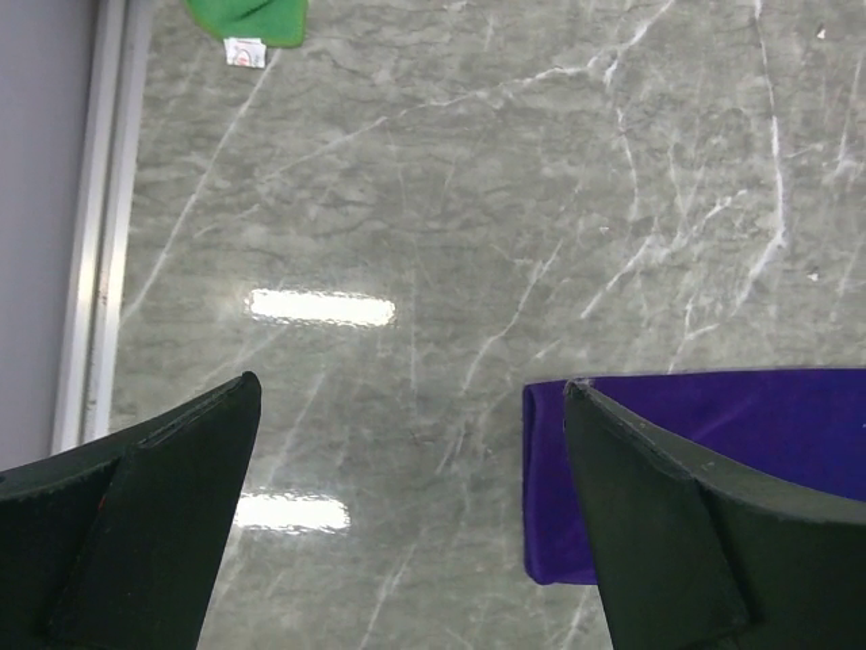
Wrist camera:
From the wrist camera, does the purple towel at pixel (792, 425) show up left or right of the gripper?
right
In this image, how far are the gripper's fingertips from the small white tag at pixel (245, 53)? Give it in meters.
0.309
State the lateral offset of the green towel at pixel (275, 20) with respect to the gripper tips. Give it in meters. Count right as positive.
-0.103
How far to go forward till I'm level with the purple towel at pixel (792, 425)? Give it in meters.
0.118
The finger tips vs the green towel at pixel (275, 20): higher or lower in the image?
lower
